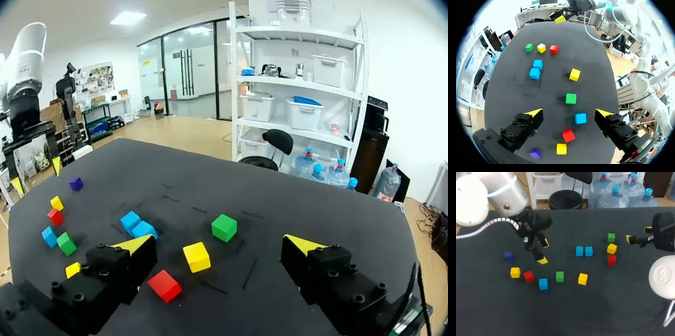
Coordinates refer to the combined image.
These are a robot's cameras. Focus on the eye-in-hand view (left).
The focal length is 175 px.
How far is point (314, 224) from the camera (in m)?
0.296
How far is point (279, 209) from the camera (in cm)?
33.8
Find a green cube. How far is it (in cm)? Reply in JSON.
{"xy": [224, 228], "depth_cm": 26.4}
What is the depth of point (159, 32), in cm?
284.2
